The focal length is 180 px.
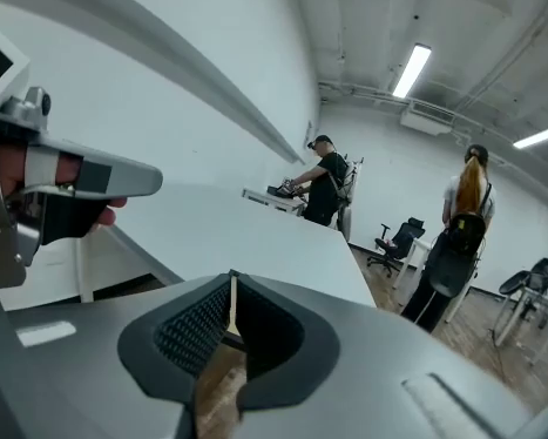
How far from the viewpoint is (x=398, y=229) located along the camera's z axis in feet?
11.73

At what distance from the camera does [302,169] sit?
4014 millimetres

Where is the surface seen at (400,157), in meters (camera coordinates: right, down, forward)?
(2.779, -1.208, 3.400)

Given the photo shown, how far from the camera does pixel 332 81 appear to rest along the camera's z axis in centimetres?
277.2

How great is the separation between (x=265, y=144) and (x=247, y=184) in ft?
1.87

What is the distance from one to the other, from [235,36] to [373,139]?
12.235 feet

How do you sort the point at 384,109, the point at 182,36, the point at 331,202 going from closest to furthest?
the point at 182,36
the point at 331,202
the point at 384,109

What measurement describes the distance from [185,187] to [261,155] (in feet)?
4.03

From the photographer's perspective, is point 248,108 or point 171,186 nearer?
point 171,186

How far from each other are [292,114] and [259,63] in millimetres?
1098

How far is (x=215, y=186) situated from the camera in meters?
1.36

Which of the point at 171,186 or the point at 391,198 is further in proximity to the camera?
the point at 391,198

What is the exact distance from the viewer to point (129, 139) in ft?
1.89

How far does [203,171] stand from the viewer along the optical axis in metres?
1.16

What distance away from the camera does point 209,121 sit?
3.366 ft

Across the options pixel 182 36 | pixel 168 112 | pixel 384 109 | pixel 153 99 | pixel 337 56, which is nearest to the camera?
pixel 182 36

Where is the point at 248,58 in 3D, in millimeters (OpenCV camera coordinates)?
(-129, -1106, 916)

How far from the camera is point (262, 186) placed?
230.0cm

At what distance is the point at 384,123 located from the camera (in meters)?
3.39

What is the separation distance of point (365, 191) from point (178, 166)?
12.359 feet

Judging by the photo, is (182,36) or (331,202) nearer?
(182,36)

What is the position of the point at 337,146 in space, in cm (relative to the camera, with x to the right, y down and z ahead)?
(146.6, -158.8, 374.8)

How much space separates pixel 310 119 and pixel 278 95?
1.76m
